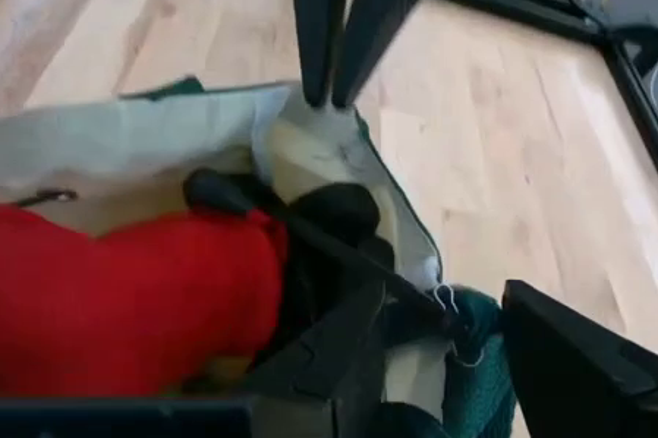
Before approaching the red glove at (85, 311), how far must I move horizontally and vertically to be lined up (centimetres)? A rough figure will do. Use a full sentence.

Aligning the claw with the red glove at (85, 311) in the tool frame takes 9 centimeters to the left and 1 centimeter down.

